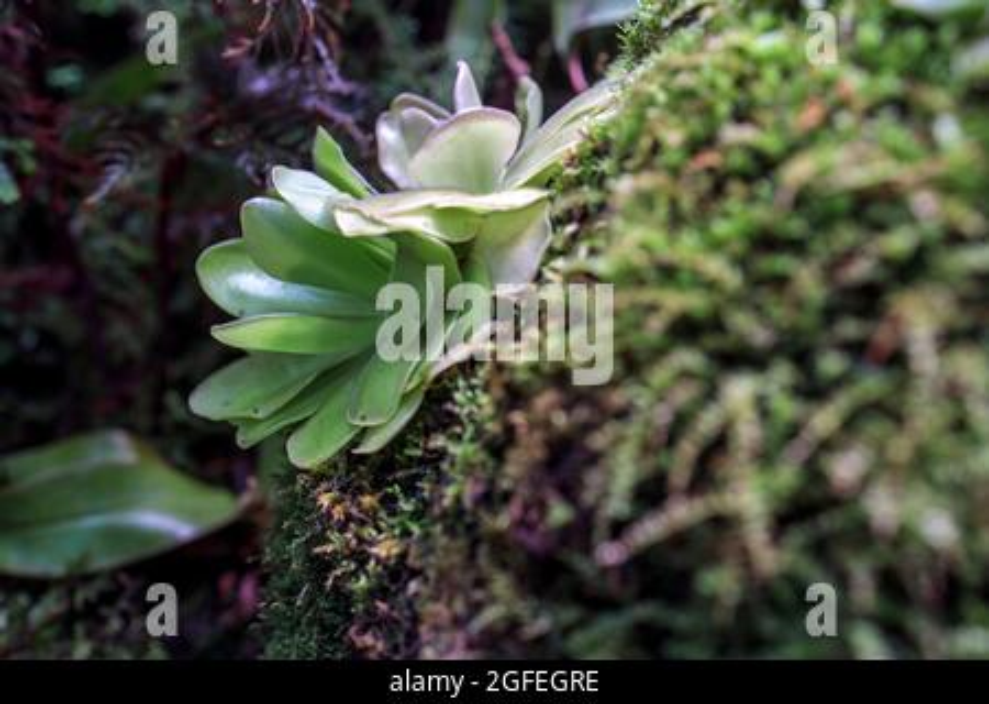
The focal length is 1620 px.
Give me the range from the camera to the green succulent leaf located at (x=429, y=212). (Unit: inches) 13.3 in
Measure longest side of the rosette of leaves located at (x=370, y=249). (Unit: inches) 4.3 in
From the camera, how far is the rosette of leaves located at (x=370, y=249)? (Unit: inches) 14.1 in
